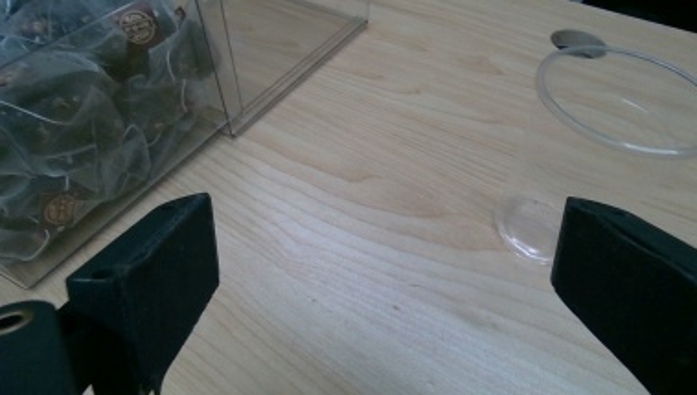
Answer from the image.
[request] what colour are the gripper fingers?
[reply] The gripper fingers are black.
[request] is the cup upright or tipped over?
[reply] upright
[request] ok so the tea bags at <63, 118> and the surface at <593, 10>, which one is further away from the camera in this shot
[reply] The surface at <593, 10> is further.
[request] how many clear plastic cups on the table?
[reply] There is one clear plastic cup.
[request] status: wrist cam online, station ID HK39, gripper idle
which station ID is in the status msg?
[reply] The station ID is HK39.
